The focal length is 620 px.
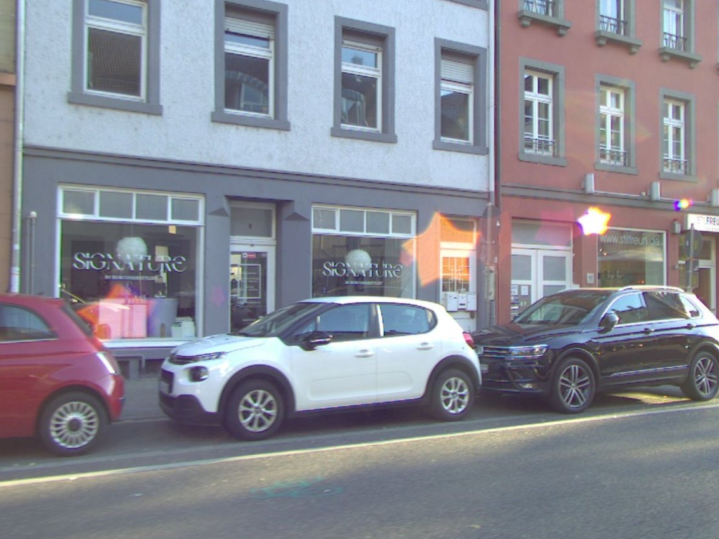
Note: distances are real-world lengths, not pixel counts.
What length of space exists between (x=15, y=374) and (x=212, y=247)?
5.41 metres

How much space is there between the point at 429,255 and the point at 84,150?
6.87 m

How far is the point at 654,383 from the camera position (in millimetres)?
10967

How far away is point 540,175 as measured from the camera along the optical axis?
47.8 feet

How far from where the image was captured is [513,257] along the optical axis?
14561 mm

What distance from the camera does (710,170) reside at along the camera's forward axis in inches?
694

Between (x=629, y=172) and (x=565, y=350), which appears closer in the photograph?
(x=565, y=350)

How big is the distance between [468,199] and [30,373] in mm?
9857

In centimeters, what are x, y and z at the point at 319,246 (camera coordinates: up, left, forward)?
(60, 114, 1735)

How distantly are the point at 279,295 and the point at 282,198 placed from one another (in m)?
1.71

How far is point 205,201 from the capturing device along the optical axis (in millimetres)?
10596

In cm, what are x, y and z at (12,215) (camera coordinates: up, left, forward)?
(78, 518, 896)

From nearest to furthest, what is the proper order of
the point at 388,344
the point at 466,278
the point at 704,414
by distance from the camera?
the point at 388,344
the point at 704,414
the point at 466,278

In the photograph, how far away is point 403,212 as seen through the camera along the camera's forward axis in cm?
1280

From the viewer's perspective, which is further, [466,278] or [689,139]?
[689,139]

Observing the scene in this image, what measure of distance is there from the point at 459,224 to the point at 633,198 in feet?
15.8

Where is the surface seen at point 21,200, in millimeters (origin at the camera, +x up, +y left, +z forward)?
(1014, 5144, 9151)

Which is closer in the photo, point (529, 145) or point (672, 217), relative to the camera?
point (529, 145)

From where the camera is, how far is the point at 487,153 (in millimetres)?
13674

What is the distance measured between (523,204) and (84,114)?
9.27 metres

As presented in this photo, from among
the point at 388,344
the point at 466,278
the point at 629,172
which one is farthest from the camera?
the point at 629,172

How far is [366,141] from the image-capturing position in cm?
1227

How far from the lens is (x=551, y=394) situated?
829 cm
